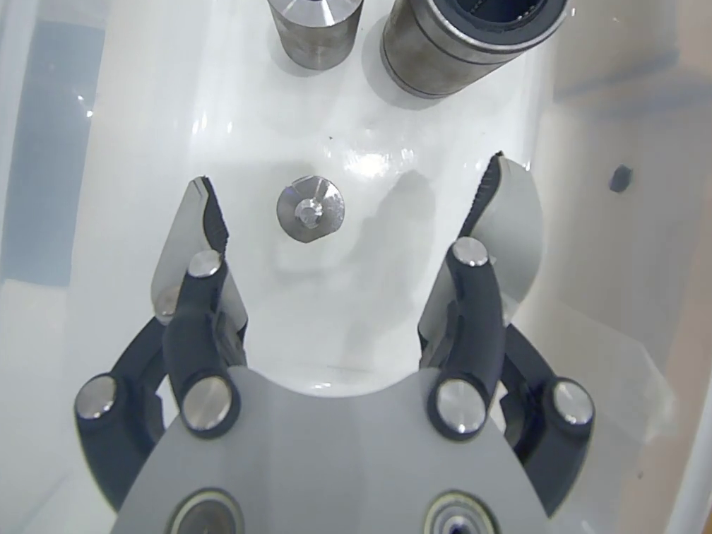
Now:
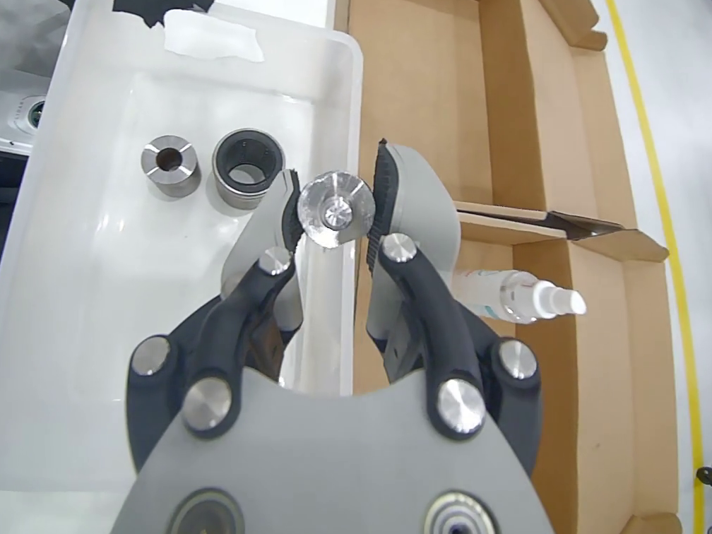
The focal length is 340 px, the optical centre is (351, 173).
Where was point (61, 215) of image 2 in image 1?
[143, 91]
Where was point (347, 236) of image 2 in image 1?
moved
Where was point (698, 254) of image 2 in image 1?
out of view
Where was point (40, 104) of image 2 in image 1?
out of view
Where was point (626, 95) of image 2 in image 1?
out of view
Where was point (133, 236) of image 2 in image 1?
[250, 131]
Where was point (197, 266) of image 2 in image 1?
[348, 188]
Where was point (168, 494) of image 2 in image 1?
on the gripper
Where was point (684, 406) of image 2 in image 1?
out of view
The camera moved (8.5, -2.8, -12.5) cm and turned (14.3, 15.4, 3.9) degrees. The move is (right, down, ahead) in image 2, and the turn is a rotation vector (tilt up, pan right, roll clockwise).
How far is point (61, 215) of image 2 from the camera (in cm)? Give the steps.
Same point in image 1: (143, 91)
Lens distortion: too large to triangulate
Depth: about 26.0 cm
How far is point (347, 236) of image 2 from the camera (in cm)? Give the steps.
Same point in image 1: it moved, so can't triangulate
Depth: about 10.8 cm
